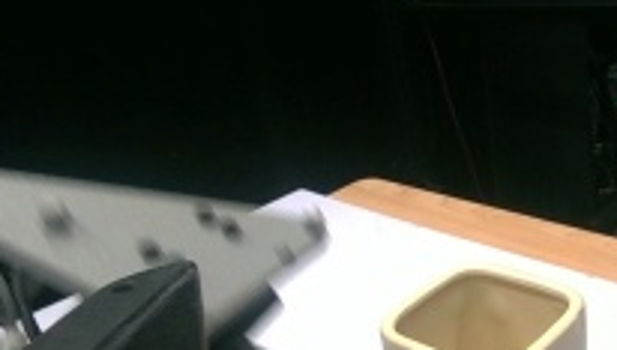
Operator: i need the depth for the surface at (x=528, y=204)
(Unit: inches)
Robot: Around 69.5 in.
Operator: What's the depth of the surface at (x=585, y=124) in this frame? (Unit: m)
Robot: Close to 1.628 m.
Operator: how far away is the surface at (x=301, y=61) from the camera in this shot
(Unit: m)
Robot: I'd say 1.615 m.
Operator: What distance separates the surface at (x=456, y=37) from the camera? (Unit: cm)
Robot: The surface at (x=456, y=37) sits about 167.6 cm away.
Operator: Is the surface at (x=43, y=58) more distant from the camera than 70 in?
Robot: no
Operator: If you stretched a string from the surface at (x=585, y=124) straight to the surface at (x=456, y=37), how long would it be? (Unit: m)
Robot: Close to 0.404 m.
